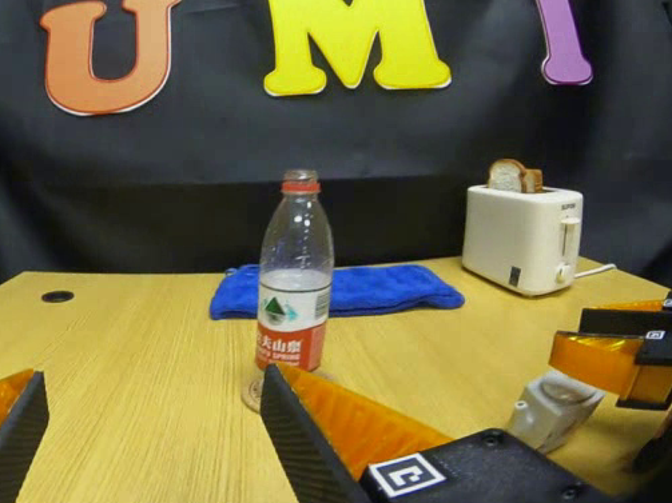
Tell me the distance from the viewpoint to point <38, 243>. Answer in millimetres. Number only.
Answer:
638
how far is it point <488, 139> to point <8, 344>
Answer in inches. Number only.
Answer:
30.7
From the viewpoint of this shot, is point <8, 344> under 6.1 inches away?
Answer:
No
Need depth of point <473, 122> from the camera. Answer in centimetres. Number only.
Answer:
67.9
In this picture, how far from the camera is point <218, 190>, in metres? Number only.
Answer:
0.639
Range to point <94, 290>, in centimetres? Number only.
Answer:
54.7
